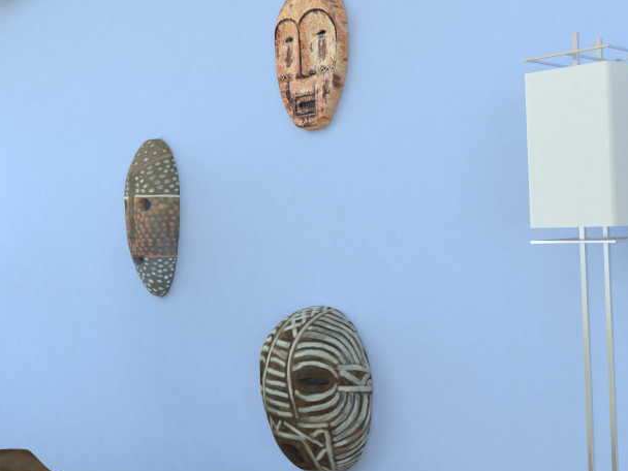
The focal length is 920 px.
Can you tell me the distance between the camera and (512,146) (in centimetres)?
210

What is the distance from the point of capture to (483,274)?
2.17 metres

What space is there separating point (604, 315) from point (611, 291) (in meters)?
0.15

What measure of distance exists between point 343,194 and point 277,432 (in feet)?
2.19

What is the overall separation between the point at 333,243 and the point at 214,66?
2.46 feet

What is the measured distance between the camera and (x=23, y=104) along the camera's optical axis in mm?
3796

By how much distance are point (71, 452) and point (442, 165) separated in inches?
83.3

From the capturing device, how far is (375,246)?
95.1 inches

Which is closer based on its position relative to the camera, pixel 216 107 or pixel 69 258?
pixel 216 107

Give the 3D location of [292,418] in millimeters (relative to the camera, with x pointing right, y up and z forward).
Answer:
(-56, -481, 2419)

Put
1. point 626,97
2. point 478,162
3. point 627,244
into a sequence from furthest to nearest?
point 478,162 > point 627,244 > point 626,97

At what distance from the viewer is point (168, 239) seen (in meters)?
3.02

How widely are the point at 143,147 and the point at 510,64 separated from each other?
4.68 feet

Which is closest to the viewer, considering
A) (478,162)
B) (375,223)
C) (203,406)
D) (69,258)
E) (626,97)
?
(626,97)

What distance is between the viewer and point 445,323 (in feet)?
7.41

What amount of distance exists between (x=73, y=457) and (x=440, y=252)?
6.57 feet

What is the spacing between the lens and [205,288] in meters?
2.95

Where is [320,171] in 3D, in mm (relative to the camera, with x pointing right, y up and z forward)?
(18, 177, 2551)

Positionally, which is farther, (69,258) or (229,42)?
(69,258)

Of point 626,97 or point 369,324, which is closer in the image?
point 626,97

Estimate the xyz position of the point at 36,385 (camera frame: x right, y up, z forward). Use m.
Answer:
(-1.15, -0.62, 3.79)

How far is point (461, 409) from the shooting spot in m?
2.24

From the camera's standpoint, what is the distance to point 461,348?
7.31 ft
